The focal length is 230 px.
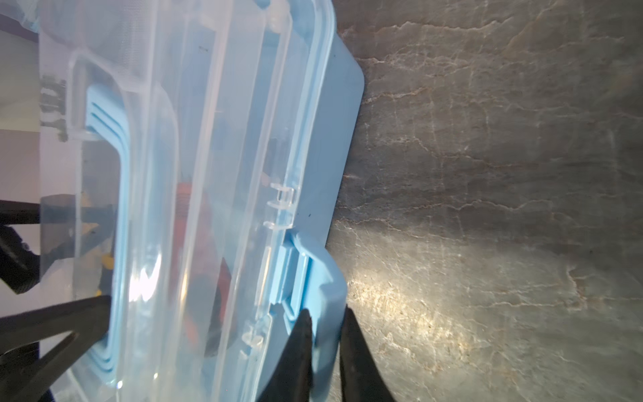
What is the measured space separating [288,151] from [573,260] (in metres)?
0.154

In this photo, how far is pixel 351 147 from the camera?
0.170 m

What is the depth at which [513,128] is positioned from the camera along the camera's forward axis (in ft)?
0.411

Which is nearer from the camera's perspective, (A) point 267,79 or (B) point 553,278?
(A) point 267,79

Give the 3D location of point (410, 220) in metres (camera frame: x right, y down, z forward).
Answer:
(0.060, 0.015, 0.153)

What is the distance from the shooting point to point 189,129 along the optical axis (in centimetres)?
7.7

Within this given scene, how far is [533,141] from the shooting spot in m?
0.122

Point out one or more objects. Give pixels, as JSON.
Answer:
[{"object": "blue latch", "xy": [323, 278]}]

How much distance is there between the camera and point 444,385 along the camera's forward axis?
5.86 inches

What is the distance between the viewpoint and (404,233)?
155mm

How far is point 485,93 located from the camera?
13.0 centimetres

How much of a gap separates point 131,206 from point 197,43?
0.181 feet

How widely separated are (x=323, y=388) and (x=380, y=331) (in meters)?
0.110

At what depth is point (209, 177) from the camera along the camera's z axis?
80 millimetres

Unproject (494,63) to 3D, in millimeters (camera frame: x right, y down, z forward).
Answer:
(98, -70, 128)

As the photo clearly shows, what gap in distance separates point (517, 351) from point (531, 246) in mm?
58

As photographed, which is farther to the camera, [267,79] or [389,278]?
[389,278]

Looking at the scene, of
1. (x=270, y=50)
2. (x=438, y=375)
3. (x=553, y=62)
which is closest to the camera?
(x=270, y=50)
